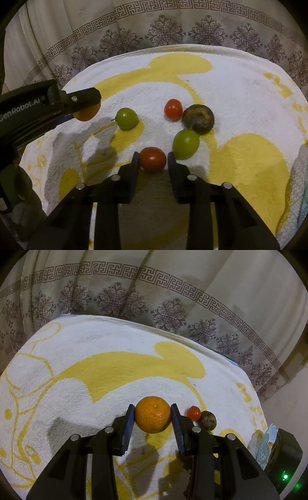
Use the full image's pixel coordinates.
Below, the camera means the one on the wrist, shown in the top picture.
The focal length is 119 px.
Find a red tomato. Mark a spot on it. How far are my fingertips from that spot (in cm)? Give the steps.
Where the fingertips would meet: at (153, 158), depth ≈ 12.9 cm
Red tomato: at (153, 158), depth ≈ 11.1 cm
Forward = object depth − fingertip depth = 11.1 − 12.9 = -1.8 cm
Right of the fingertips ≈ 0.0 cm
Down from the fingertips ≈ -0.5 cm
Total distance = √(forward² + right² + down²) = √((-1.8)² + 0.0² + (-0.5)²) = 1.9 cm
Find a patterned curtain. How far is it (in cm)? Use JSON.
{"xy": [163, 31], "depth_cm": 31.0}
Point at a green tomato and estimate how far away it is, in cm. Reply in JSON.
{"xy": [185, 144], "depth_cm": 11.1}
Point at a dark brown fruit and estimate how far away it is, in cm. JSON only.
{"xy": [198, 119], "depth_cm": 12.5}
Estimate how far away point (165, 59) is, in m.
0.265
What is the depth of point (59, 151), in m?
0.163
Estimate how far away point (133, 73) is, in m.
0.242
